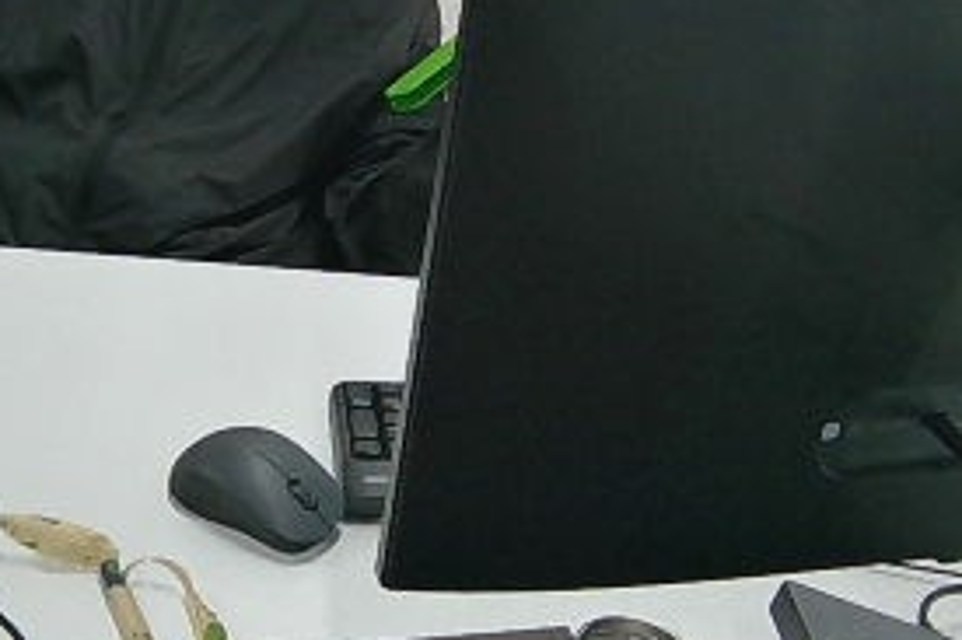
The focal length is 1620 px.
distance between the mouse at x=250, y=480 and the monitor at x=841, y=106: 17 inches
